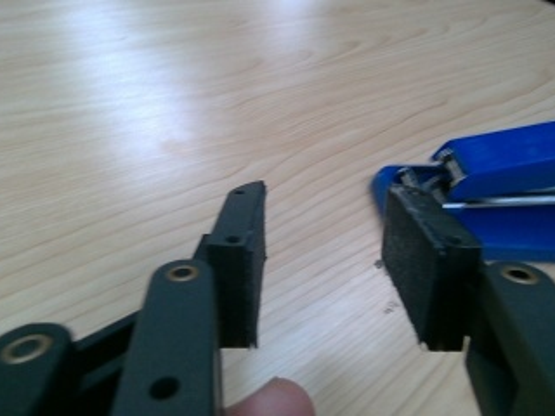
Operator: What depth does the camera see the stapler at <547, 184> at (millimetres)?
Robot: around 147 millimetres
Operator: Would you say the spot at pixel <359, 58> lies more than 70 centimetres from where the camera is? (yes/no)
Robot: no
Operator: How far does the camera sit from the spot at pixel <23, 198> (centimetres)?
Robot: around 15.6 centimetres
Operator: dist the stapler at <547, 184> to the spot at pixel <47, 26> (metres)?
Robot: around 0.309 metres
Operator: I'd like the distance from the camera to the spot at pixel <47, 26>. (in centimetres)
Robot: around 25.9 centimetres
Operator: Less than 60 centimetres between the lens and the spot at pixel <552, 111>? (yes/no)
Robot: yes
